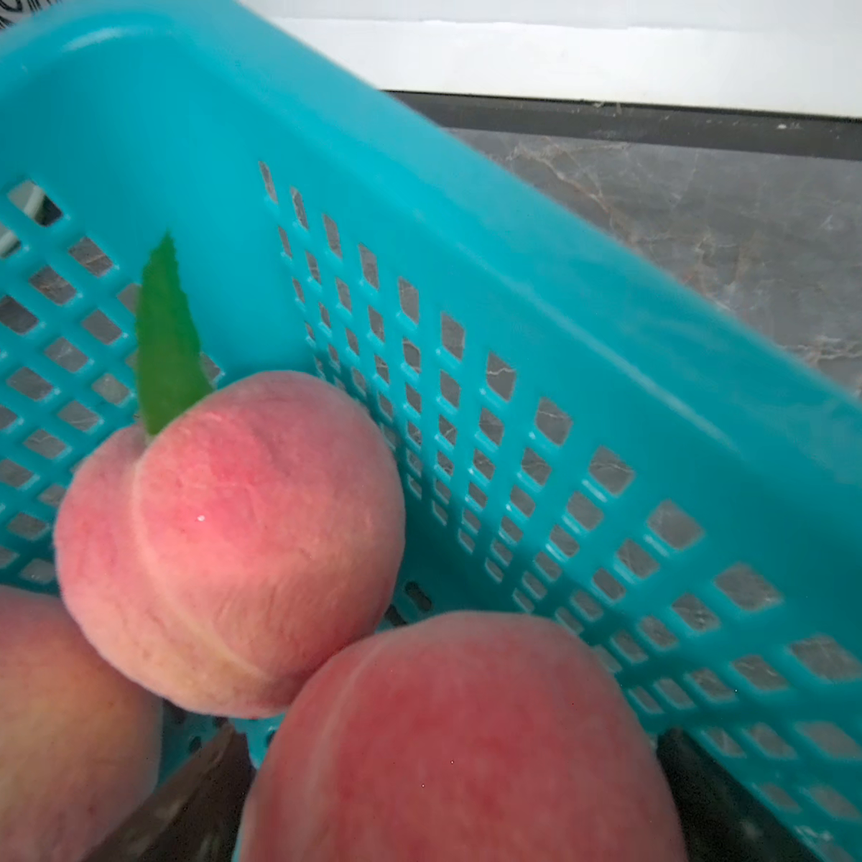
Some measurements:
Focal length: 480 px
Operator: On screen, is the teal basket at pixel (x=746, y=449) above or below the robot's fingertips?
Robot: The teal basket at pixel (x=746, y=449) appears above the robot's fingertips in the image.
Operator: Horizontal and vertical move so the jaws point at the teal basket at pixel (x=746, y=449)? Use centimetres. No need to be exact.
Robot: Move the gripper 3 cm to the right and 6 cm up.
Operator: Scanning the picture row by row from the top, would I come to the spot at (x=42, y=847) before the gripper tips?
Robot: No.
